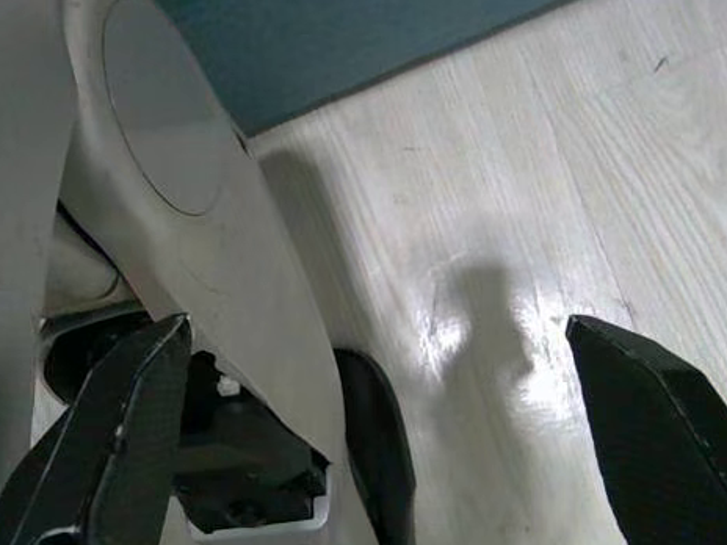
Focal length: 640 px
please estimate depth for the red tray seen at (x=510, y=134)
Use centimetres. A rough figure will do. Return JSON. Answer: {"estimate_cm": null}
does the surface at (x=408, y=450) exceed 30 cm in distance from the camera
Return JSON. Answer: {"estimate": true}
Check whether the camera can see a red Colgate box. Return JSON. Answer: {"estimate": false}
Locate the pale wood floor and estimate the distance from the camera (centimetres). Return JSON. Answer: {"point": [582, 180], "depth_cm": 50}
